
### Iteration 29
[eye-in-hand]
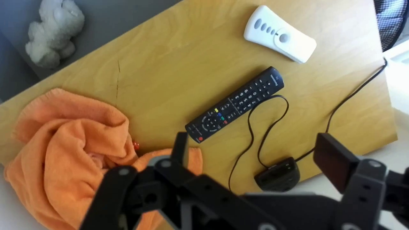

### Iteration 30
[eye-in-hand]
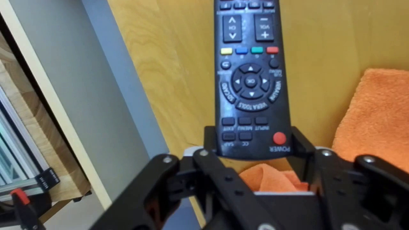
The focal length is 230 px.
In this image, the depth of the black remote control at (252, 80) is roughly 154 millimeters.
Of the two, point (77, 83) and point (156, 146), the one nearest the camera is point (77, 83).
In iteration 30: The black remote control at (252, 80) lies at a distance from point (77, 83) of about 486 millimeters.
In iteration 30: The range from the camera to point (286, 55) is 266 millimeters.
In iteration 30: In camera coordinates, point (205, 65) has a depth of 297 millimeters.
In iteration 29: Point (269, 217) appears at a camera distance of 73 millimeters.
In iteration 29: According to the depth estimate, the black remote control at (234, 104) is 458 millimeters from the camera.
